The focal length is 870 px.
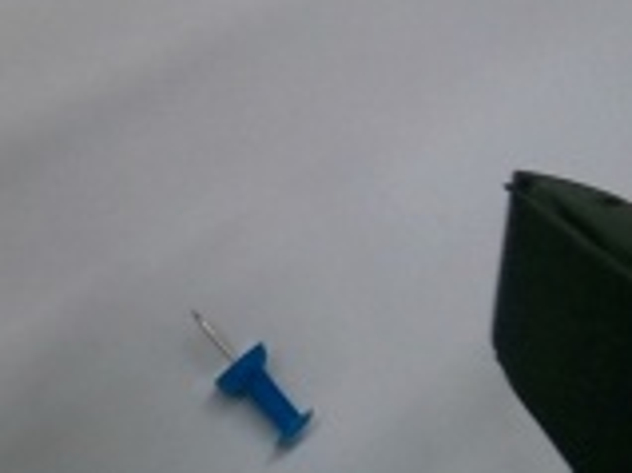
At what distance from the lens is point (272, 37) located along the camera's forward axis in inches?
6.60

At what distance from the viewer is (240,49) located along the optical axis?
0.538ft

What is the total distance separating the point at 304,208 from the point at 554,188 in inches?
2.19

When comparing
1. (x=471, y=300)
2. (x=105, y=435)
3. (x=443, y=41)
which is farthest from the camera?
(x=443, y=41)

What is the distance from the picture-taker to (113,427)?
0.12m

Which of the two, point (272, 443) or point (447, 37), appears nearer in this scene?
point (272, 443)

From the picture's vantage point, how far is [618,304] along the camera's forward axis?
0.09 meters

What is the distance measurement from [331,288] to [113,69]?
0.06 metres

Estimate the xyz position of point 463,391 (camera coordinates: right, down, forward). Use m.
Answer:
(0.021, 0.023, 0.140)

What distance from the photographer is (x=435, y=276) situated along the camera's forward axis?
5.88 inches

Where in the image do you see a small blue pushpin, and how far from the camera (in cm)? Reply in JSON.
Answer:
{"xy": [264, 387], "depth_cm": 12.8}

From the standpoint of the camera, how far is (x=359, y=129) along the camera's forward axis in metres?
0.16

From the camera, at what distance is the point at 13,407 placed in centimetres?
11.8

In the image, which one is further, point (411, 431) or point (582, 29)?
point (582, 29)

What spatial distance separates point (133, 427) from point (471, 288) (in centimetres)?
6.1

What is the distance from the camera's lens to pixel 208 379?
0.13m

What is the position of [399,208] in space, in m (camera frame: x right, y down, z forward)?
(0.013, -0.005, 0.154)

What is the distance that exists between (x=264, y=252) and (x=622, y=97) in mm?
83
